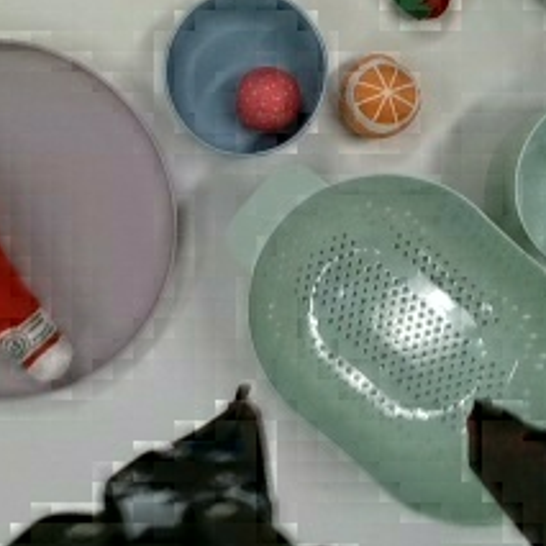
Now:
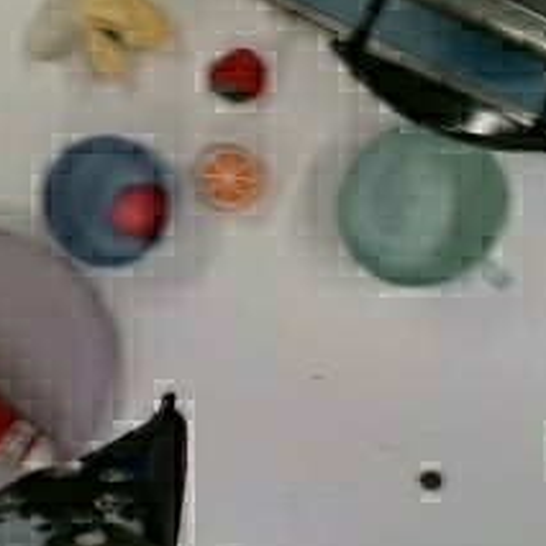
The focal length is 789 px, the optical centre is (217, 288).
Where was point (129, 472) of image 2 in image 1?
on the gripper
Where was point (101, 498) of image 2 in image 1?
on the gripper
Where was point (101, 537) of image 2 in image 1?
on the gripper
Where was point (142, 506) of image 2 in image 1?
on the gripper
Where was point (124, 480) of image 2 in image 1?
on the gripper
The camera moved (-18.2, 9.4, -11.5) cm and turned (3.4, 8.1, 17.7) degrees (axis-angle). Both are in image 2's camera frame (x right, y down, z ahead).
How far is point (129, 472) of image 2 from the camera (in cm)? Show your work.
Match in image 1: it moves with the camera, so can't triangulate
Depth by eye ≈ 12.2 cm
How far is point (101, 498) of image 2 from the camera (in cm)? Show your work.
Match in image 1: it moves with the camera, so can't triangulate
Depth by eye ≈ 11.4 cm
